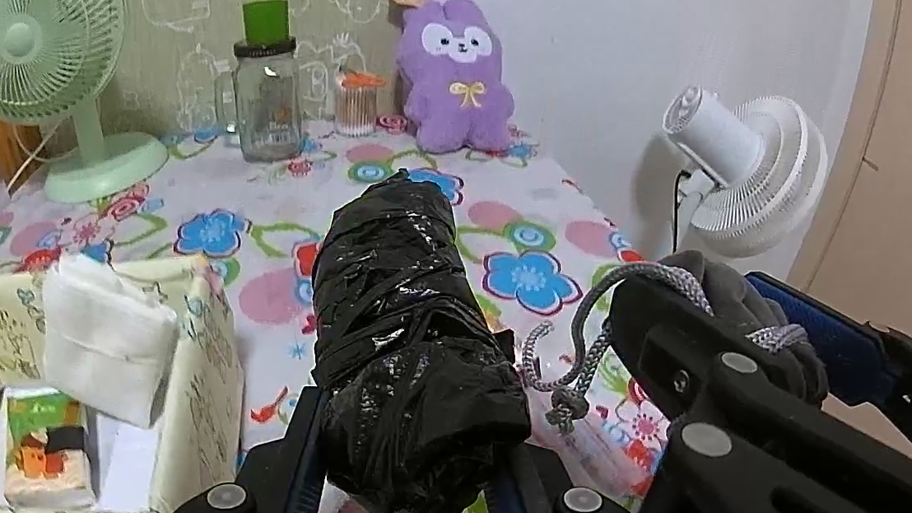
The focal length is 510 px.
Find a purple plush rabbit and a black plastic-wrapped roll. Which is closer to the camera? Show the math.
Purple plush rabbit: pixel (460, 75), depth: about 57.6 cm
Black plastic-wrapped roll: pixel (402, 322), depth: about 11.7 cm
Depths: 11.7 < 57.6
Closer: black plastic-wrapped roll
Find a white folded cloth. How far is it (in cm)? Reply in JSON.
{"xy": [106, 338], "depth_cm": 22.7}
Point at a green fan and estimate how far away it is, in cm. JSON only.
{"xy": [40, 50], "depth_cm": 36.6}
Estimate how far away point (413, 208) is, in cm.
14.1
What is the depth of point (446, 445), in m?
0.088
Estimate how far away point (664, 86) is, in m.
0.757
